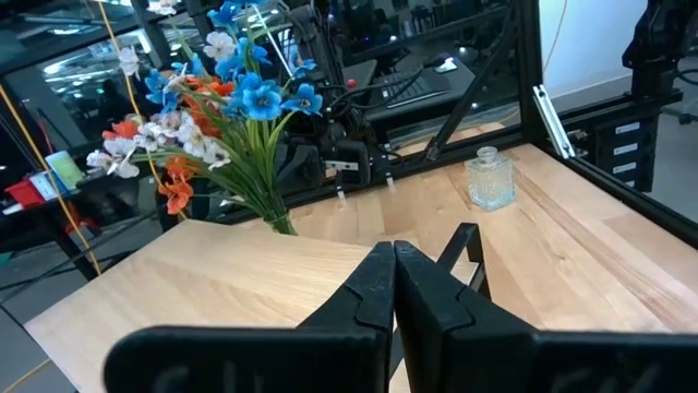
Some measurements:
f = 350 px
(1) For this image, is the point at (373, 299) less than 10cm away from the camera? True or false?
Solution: True.
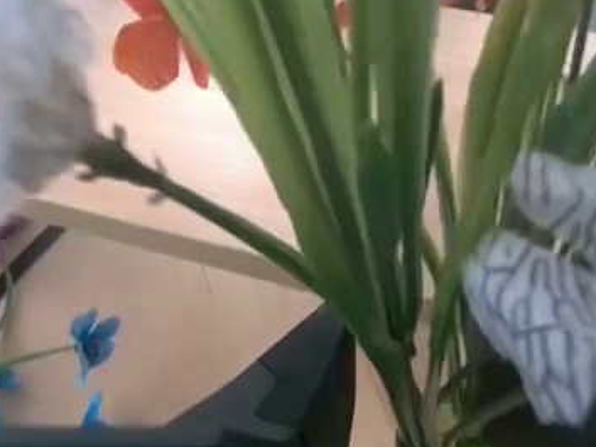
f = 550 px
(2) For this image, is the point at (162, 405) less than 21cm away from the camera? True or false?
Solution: False.
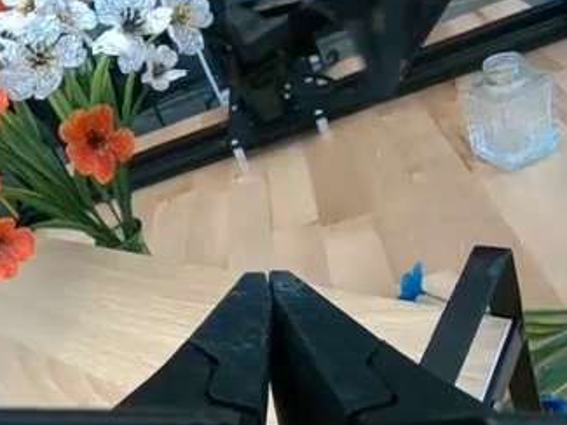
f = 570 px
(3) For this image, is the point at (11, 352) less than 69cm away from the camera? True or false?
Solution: True.
